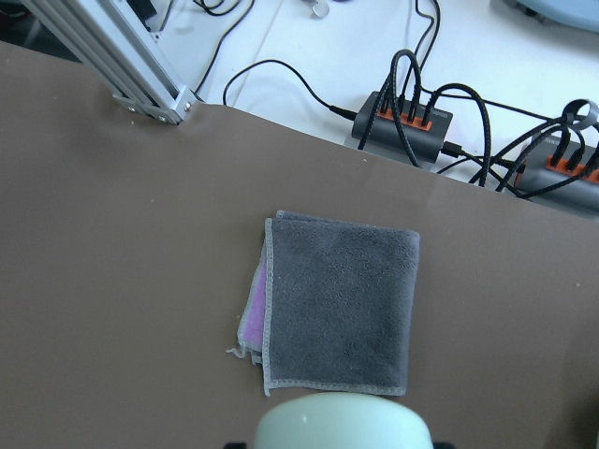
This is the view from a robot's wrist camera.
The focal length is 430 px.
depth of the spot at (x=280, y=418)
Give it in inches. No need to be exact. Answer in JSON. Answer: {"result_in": 5}
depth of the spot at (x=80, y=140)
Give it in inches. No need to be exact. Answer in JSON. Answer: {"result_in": 16}
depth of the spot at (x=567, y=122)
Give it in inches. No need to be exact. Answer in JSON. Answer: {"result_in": 14}
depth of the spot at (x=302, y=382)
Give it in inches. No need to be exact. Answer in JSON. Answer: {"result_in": 13}
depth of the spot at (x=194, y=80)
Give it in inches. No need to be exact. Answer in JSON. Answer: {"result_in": 21}
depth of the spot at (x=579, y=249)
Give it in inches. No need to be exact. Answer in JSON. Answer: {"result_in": 13}
